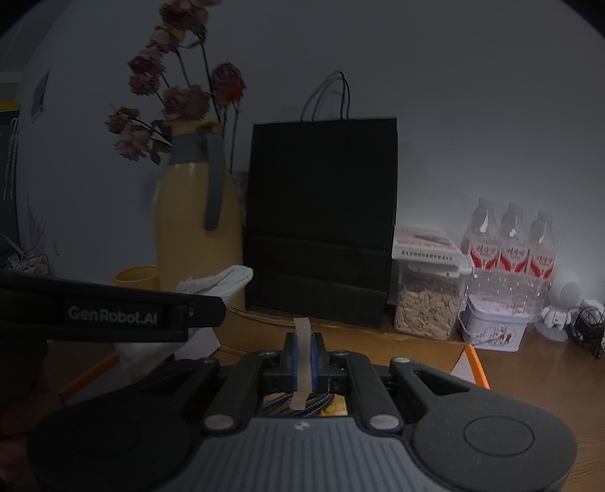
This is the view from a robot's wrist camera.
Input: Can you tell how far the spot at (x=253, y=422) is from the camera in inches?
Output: 2.2 in
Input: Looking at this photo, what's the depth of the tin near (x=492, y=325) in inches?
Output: 13.8 in
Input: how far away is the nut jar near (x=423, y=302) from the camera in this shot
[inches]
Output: 15.4 in
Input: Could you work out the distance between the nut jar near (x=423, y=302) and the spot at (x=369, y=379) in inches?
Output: 14.0 in
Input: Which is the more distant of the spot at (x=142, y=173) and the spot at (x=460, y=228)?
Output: The spot at (x=142, y=173)
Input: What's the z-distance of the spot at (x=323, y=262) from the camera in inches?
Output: 17.8 in
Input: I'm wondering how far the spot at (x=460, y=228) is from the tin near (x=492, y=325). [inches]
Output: 7.7 in
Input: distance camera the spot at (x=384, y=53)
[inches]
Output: 15.8 in
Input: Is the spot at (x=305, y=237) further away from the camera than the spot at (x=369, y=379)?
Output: Yes
